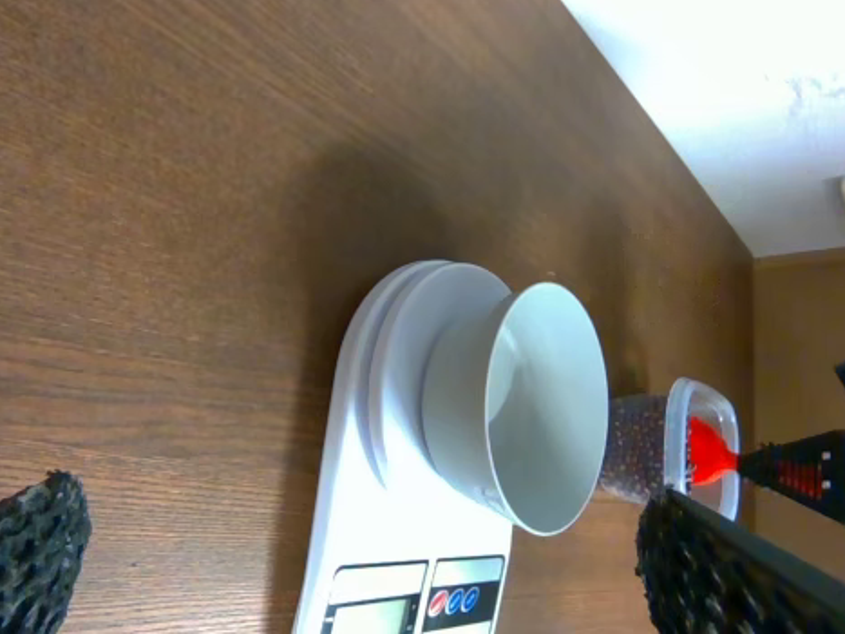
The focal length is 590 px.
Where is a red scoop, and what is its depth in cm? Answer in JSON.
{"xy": [712, 461], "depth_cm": 50.6}
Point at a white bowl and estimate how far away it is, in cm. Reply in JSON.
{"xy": [514, 401], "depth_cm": 33.4}
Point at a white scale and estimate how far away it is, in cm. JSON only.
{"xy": [411, 544], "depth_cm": 29.8}
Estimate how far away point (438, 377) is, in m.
0.276
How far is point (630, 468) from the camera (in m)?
0.472
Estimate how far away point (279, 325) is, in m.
0.277
